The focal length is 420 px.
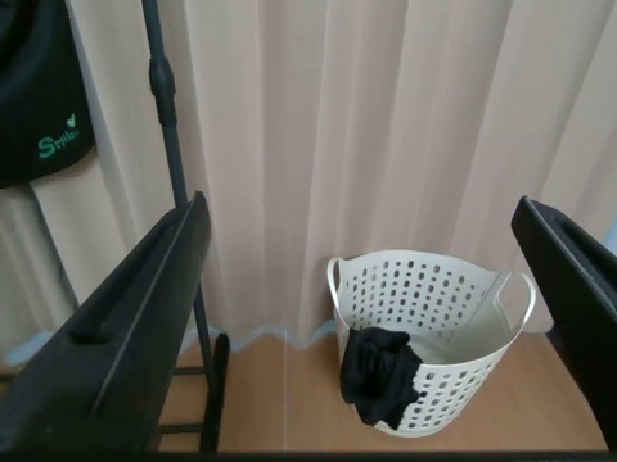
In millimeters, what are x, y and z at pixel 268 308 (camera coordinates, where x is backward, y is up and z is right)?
(-1237, -230, -118)

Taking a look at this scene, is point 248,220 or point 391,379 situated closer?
point 391,379

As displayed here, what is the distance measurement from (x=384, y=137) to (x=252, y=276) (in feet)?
1.758

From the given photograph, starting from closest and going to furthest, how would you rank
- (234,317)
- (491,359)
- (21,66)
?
(21,66) → (491,359) → (234,317)

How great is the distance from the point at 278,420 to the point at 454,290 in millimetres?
567

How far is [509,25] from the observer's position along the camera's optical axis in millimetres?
744

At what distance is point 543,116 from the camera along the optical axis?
85.5 cm

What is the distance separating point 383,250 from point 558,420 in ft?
2.138

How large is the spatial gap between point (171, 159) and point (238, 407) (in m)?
0.688

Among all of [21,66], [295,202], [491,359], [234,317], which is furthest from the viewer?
[234,317]

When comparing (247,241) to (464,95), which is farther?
(247,241)

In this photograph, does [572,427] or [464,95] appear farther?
[572,427]

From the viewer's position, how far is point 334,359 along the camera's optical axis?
3.934 ft

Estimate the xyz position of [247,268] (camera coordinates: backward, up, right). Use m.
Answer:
(-1.142, -0.103, -0.165)

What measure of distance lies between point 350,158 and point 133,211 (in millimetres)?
497

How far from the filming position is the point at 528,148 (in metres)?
0.900

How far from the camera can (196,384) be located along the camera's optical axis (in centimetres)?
111.8

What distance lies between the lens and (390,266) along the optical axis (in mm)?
1115

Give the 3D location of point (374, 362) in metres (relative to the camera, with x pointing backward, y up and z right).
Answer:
(-0.807, -0.259, 0.131)

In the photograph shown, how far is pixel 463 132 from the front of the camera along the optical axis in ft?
2.879

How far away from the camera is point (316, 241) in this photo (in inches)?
40.66

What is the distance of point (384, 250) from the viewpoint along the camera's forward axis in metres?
1.086

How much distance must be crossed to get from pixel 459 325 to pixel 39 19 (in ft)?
3.653
